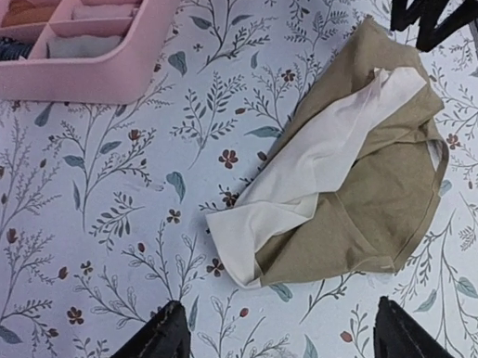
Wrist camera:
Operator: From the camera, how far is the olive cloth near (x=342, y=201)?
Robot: It's 0.262 meters away.
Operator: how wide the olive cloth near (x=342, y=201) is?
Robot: 0.151 meters
